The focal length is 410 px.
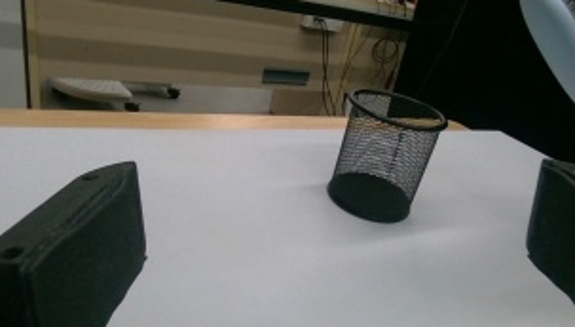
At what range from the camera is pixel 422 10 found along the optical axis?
148.3 cm

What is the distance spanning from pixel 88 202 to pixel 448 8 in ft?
5.357

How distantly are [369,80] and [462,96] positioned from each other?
0.419m

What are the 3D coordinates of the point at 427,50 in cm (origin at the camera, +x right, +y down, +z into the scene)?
(53.1, -42.8, 153.9)

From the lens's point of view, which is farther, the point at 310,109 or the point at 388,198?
the point at 310,109

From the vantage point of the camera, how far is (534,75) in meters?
1.431

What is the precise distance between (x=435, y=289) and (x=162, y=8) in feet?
4.349

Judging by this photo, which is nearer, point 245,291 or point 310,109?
point 245,291

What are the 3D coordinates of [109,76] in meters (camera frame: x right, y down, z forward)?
(-0.614, -0.298, 1.412)

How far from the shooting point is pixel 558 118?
1358mm

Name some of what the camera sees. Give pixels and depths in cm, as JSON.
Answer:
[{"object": "cup", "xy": [384, 154], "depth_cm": 34.7}]

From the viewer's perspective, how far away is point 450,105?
5.352ft

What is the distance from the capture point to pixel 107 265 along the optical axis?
0.250ft

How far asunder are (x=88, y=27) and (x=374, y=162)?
4.142 ft

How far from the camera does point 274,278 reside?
0.283 meters

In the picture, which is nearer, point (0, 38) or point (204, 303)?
point (204, 303)

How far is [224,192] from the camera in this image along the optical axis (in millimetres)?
366

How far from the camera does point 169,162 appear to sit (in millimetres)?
394
